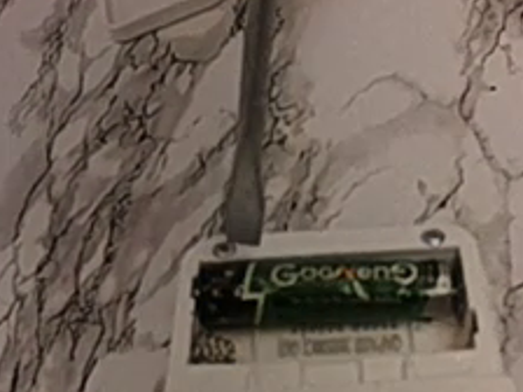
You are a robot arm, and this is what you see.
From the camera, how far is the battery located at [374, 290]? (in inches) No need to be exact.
That's 5 inches.
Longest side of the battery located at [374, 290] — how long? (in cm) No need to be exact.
4 centimetres end to end.
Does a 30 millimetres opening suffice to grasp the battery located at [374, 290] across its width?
yes
